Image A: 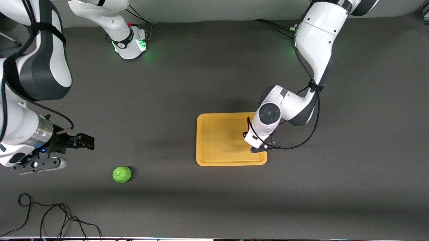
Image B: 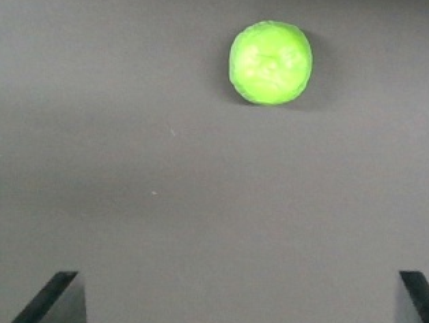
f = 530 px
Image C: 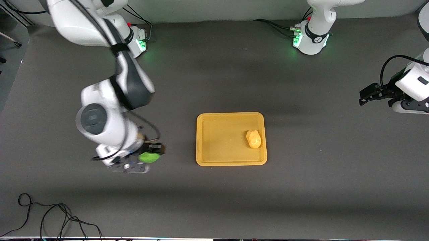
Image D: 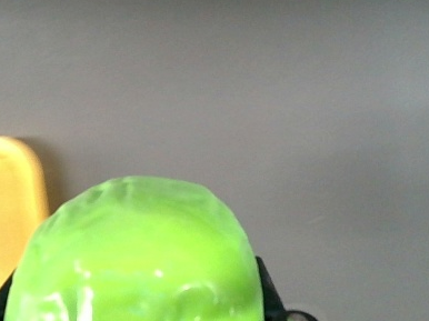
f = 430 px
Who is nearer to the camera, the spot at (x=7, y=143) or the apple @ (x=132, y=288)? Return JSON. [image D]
{"result": "apple @ (x=132, y=288)"}
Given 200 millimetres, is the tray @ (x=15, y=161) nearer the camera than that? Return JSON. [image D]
{"result": false}
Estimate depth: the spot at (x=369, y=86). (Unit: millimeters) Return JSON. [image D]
{"result_mm": 395}
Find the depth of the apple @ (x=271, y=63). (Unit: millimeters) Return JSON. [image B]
{"result_mm": 421}
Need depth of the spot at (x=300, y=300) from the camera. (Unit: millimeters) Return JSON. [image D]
{"result_mm": 436}
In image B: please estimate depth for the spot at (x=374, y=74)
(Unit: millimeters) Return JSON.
{"result_mm": 487}
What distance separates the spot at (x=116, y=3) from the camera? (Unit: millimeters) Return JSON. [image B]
{"result_mm": 486}
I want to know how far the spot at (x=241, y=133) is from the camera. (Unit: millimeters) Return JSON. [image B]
{"result_mm": 510}
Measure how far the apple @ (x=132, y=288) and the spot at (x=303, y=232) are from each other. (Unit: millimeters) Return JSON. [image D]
{"result_mm": 338}
